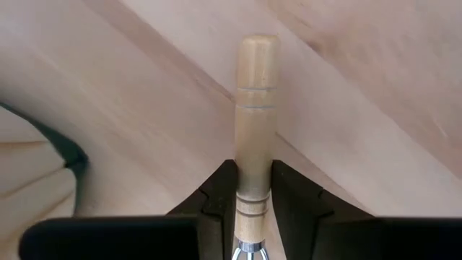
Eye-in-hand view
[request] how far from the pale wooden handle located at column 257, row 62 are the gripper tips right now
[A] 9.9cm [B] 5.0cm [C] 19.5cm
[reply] [B] 5.0cm
